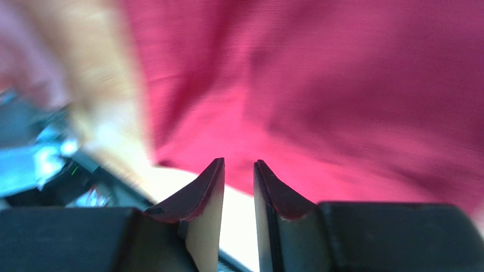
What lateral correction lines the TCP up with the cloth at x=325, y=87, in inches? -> Right by 1.8 in
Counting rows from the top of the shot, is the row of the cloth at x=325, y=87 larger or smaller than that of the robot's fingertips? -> Smaller
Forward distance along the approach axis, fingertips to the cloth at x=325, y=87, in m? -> 0.020 m
